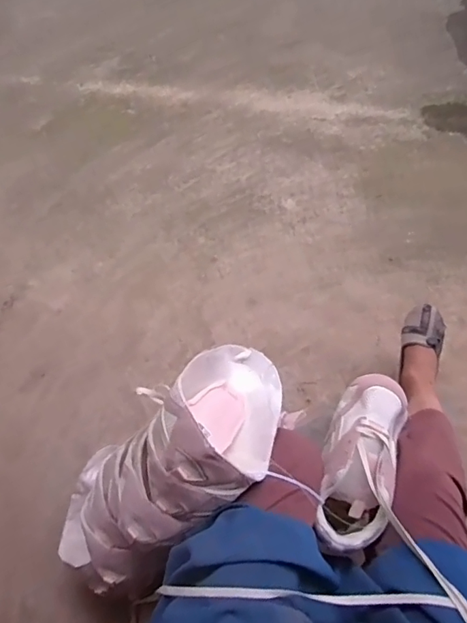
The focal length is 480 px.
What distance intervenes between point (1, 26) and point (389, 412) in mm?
2430

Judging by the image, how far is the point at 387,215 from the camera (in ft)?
4.610

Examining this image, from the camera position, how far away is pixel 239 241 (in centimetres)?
133.8

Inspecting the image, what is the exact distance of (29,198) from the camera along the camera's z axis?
4.828ft

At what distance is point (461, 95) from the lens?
6.080 ft

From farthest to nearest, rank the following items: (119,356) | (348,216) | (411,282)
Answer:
(348,216)
(411,282)
(119,356)

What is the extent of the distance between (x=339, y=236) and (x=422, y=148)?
1.938 ft

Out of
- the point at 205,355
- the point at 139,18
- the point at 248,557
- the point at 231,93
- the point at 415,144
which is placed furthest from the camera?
the point at 139,18

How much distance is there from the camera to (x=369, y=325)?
1.166 metres

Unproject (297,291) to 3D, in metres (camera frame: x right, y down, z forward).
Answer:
(0.162, -0.051, 1.208)

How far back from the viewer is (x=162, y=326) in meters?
1.149

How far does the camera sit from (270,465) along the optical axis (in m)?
0.595

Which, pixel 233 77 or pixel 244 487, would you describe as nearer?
pixel 244 487

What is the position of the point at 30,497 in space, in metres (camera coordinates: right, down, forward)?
(-0.391, 0.358, 0.924)

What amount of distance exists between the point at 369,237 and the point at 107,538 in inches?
40.24

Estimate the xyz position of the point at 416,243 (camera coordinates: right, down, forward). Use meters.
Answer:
(0.511, -0.189, 1.339)

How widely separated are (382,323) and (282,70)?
1.356 meters

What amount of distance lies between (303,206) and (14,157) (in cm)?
105.7

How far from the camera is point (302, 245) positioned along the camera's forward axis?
129.1 centimetres

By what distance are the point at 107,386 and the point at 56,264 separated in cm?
43.0

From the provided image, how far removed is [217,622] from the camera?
475 mm

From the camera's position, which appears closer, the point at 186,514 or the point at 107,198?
the point at 186,514

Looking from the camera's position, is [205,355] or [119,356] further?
[119,356]
